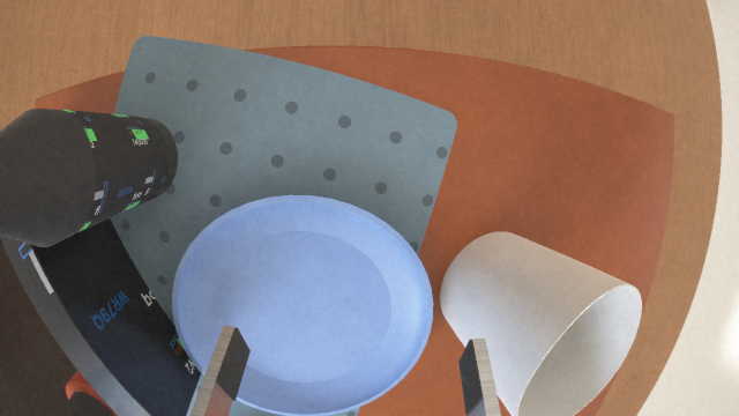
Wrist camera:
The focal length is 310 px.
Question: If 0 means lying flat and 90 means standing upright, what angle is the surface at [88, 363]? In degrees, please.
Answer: 0°

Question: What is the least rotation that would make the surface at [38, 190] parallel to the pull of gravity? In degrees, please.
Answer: 28°

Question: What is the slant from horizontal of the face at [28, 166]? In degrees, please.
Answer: 62°

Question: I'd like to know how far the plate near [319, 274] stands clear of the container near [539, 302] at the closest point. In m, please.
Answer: 0.013 meters

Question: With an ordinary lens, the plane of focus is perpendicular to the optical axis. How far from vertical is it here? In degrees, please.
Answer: 74°

